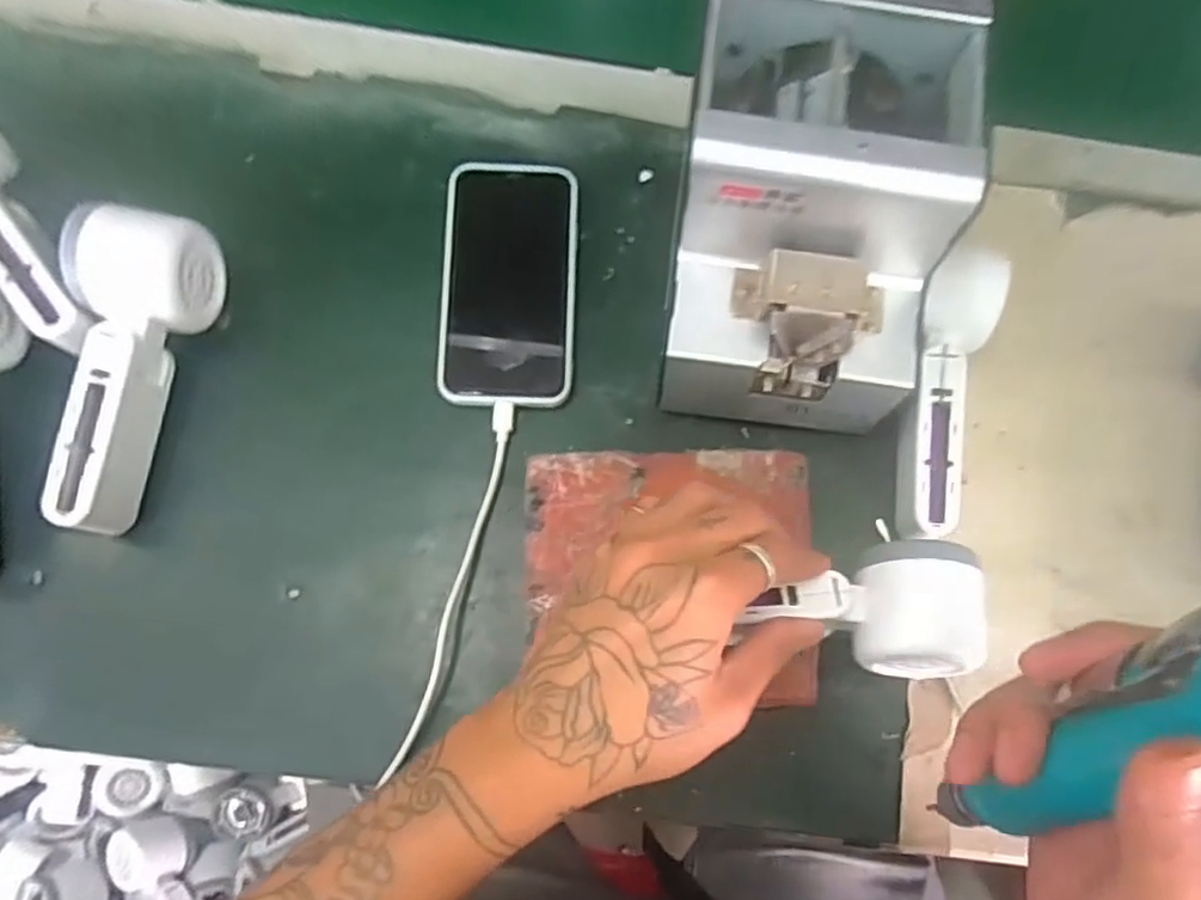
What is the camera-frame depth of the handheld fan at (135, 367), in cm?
39.4
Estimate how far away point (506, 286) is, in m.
0.43
